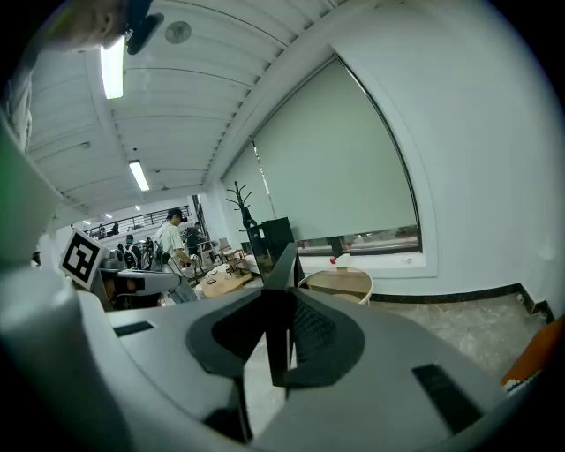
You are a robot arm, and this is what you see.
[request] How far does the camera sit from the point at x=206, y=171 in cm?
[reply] 333 cm
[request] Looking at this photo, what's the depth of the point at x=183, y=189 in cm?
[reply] 366 cm
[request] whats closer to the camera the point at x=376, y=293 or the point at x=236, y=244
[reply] The point at x=376, y=293
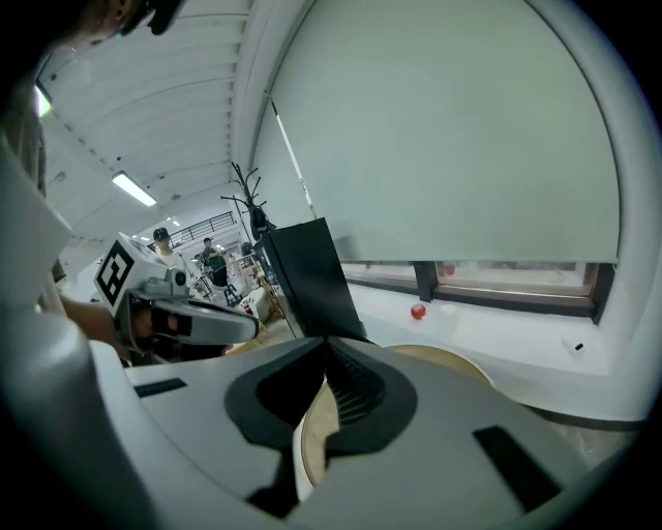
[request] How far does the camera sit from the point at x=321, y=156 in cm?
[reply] 101 cm
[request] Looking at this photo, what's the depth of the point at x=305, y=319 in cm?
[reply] 86 cm
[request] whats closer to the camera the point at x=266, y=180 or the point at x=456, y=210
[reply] The point at x=456, y=210
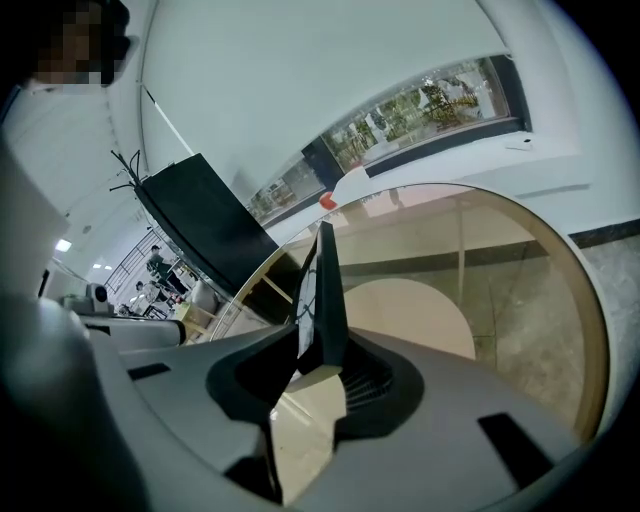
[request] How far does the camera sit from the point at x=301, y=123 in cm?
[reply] 52 cm
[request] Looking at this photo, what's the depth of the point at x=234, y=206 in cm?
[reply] 74 cm
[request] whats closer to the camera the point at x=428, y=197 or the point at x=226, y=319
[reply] The point at x=428, y=197
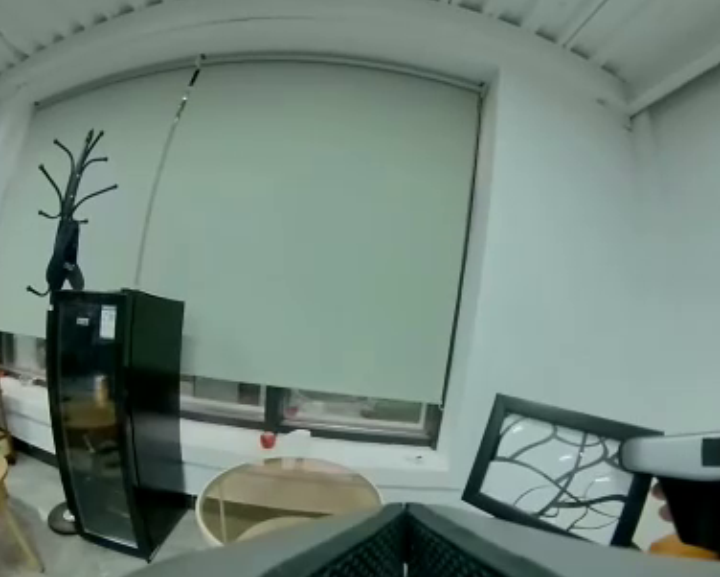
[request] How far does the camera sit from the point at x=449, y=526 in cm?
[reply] 7 cm
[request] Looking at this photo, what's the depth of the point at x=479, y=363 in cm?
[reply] 122 cm
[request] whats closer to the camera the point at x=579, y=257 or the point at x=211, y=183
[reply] The point at x=579, y=257
